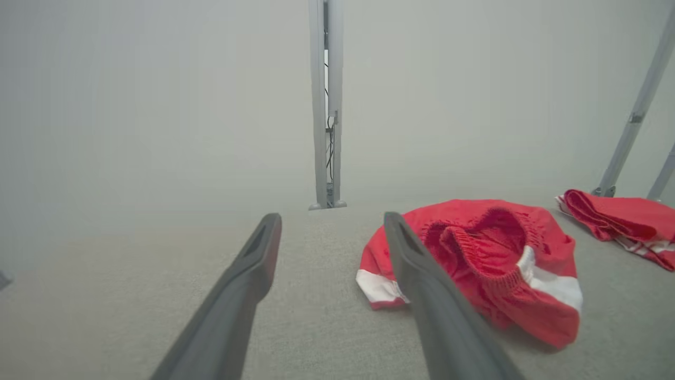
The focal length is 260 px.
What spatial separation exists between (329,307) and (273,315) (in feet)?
0.18

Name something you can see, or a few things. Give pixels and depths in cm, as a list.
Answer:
- garment (490, 264): 20.9 cm

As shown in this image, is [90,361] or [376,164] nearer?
[90,361]

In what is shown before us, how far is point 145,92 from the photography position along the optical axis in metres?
0.56

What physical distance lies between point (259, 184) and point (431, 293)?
0.68 metres

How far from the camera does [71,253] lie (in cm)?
35.9

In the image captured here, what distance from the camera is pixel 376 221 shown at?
0.41 meters

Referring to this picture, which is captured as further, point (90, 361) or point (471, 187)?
point (471, 187)

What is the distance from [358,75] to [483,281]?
1.897 feet

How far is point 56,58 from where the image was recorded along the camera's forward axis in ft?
1.66

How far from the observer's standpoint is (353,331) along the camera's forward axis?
23.2cm

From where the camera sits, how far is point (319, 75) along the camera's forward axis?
2.025 feet

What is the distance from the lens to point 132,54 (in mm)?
530

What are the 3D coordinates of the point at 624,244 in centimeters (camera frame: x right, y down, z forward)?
(40.4, 6.1, 34.3)

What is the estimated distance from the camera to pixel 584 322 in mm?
234

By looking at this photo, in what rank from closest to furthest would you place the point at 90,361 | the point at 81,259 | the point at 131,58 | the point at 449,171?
the point at 90,361 < the point at 81,259 < the point at 131,58 < the point at 449,171

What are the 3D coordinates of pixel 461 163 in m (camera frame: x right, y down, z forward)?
(0.378, -0.113, 0.782)

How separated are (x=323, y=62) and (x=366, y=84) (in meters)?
0.12
